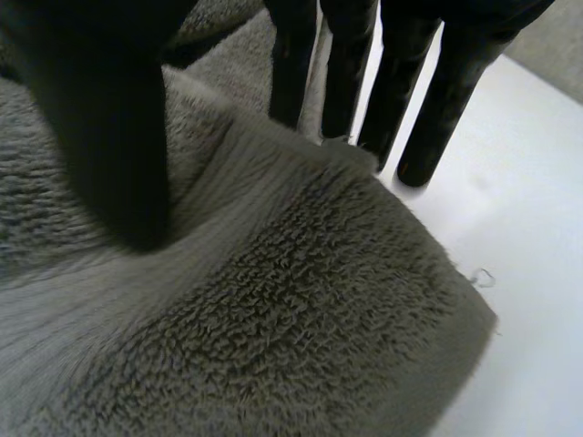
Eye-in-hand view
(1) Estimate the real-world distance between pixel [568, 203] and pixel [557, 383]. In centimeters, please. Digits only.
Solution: 19.4
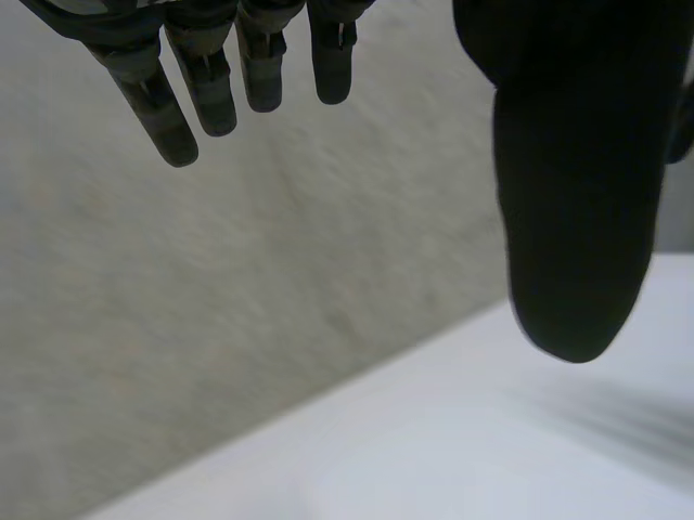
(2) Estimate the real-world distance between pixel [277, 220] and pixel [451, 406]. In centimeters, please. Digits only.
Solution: 38.5
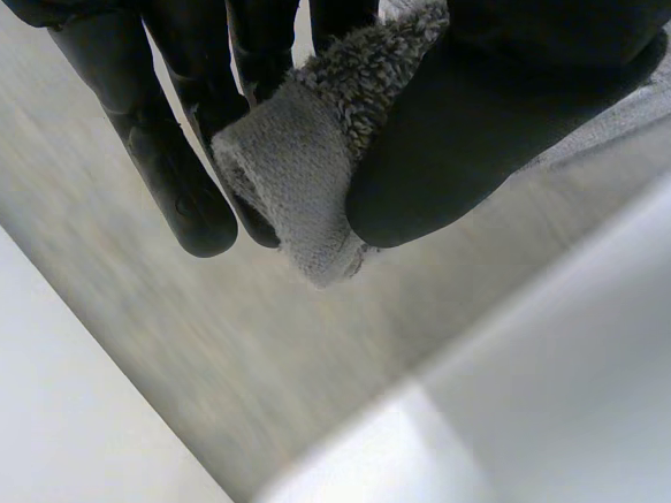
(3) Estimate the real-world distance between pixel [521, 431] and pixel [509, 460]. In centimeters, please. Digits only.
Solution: 3.2
